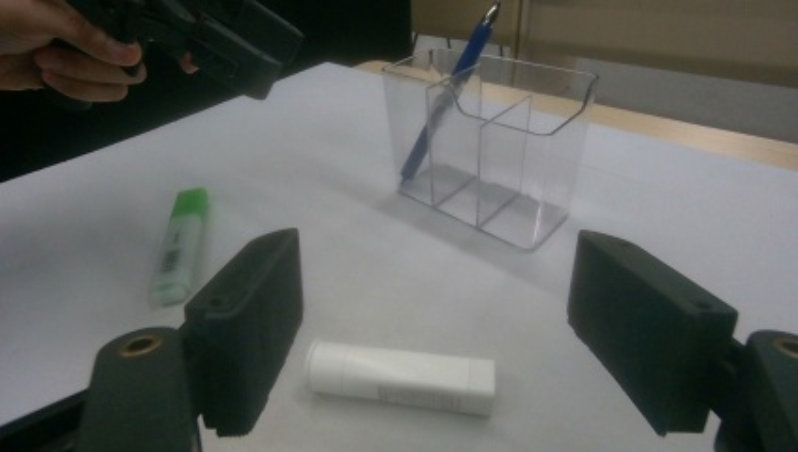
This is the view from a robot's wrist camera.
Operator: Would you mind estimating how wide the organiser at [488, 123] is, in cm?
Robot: about 13.2 centimeters
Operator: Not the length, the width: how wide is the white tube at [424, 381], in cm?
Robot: about 2.3 centimeters
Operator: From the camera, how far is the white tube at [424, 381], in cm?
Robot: about 18.5 centimeters
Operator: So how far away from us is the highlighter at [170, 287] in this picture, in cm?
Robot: about 25.6 centimeters
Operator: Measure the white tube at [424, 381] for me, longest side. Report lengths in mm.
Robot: about 88 millimeters
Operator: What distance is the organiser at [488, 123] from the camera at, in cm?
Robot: about 23.7 centimeters
